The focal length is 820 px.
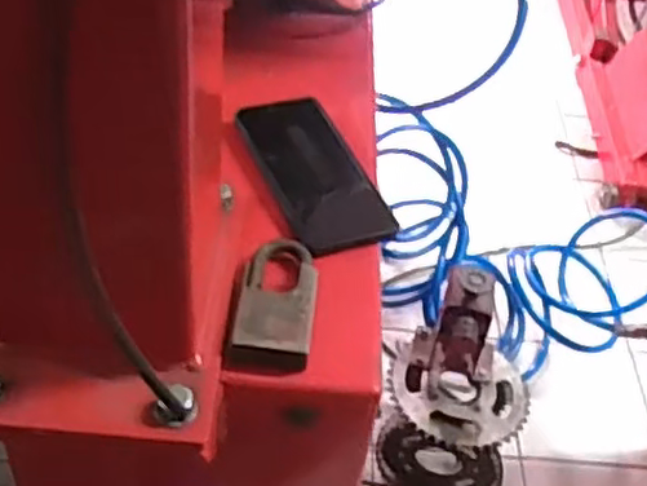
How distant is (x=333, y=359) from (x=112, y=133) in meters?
0.241

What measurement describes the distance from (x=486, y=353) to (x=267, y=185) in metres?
0.481

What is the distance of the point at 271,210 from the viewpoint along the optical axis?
0.616m

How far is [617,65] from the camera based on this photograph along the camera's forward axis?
63.45 inches

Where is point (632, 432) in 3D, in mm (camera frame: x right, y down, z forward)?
(424, 260, 1128)

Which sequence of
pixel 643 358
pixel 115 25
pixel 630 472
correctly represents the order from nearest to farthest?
1. pixel 115 25
2. pixel 630 472
3. pixel 643 358

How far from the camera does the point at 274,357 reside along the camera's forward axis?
1.660 ft

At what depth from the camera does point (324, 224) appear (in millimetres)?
607

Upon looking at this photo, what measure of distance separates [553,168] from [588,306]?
1.553ft

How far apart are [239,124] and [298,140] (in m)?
0.049

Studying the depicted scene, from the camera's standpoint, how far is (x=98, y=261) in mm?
360

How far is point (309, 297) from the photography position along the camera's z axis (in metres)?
0.530

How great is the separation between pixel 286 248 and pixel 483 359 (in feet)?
1.647

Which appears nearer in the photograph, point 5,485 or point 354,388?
point 354,388

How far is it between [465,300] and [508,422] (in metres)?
0.155

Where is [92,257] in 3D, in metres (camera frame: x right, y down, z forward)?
(-0.100, 0.006, 0.357)

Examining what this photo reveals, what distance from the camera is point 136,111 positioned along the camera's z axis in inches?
13.43

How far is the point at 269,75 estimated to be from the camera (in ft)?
2.346

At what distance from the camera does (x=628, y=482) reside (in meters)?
1.069

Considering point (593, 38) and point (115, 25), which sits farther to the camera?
point (593, 38)

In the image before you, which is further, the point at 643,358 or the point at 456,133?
the point at 456,133

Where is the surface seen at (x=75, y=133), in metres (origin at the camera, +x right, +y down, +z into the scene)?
(-0.099, -0.044, 0.332)

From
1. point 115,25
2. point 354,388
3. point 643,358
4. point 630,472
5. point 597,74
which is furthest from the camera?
point 597,74
